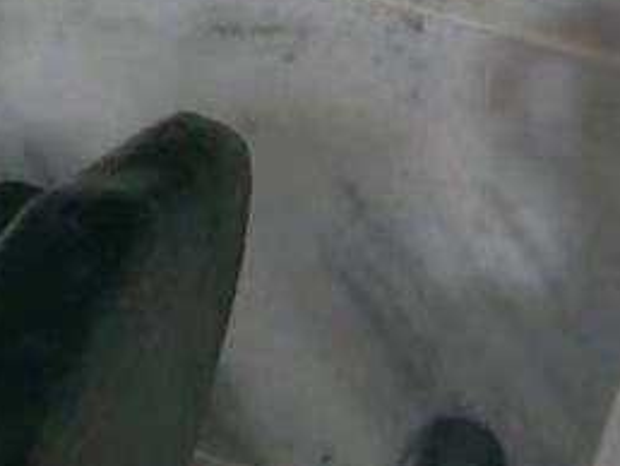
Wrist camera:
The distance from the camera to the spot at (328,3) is 67 centimetres.
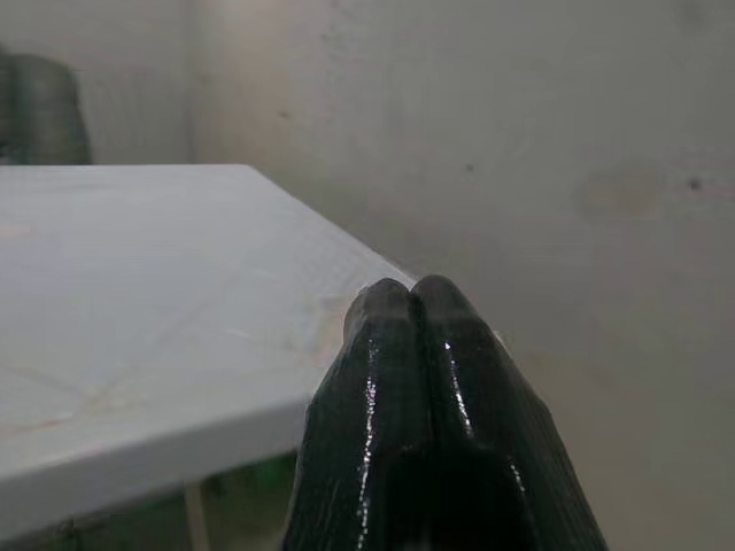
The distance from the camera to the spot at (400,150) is 78 centimetres.
